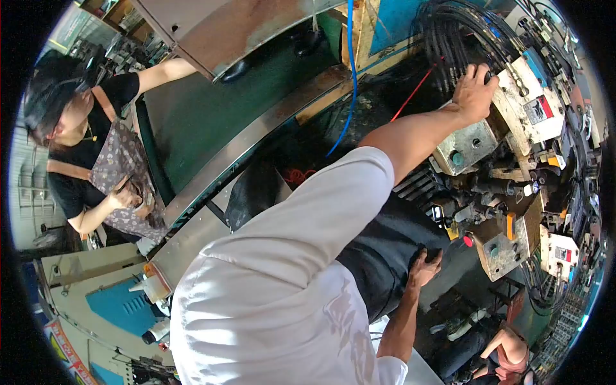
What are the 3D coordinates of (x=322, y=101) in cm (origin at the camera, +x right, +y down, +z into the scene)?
(3.7, -33.4, 71.1)

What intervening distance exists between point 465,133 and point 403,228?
40.5cm

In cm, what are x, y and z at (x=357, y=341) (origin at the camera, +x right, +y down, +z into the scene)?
(8.9, 30.8, 30.1)

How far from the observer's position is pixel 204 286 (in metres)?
0.123

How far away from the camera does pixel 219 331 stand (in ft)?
0.360

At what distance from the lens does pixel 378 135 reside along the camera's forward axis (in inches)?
10.03

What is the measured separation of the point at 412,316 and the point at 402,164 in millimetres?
422

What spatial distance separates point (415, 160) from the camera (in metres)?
0.272

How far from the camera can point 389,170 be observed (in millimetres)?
232

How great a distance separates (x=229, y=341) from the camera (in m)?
0.109

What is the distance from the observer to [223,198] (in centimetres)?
69.3

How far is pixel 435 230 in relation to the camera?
1025 millimetres

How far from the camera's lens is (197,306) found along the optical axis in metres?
0.115

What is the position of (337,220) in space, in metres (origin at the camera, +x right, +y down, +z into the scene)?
(0.023, 0.031, 0.190)

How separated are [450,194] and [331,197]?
111.3 centimetres
